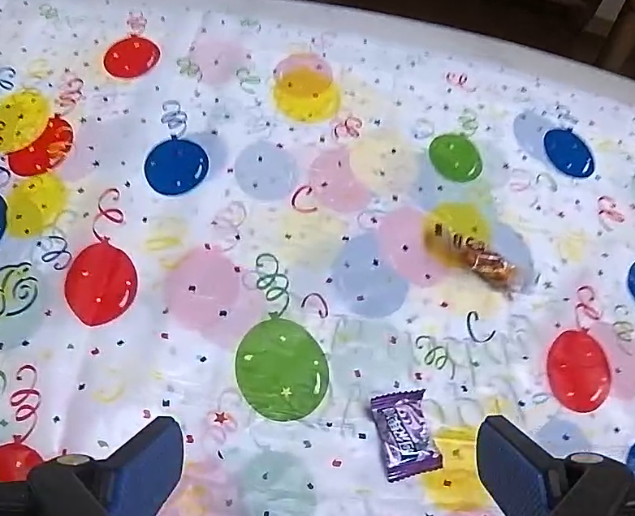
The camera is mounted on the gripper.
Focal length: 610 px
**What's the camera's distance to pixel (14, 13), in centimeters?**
40.4 cm

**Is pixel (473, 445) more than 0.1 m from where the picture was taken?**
yes

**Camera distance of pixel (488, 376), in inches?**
11.8 in

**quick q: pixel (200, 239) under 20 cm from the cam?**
no

